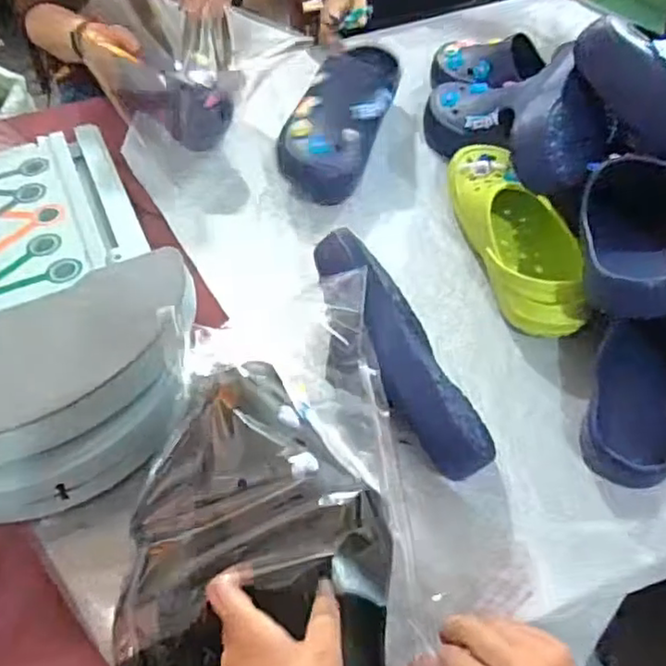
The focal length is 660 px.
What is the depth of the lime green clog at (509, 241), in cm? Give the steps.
Opposite edges: (476, 145), (567, 335)
Actual span ≈ 24.0 cm
Apparent span = √((567 − 476)² + (335 − 145)²) = 211 px
Distance = focal length × actual span / apparent span = 660 × 24.0 / 211 = 75.1 cm
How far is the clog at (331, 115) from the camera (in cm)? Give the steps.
Opposite edges: (370, 45), (307, 199)
Actual span ≈ 22.6 cm
Apparent span = √((370 − 307)² + (199 − 45)²) = 166 px
Distance = focal length × actual span / apparent span = 660 × 22.6 / 166 = 89.9 cm
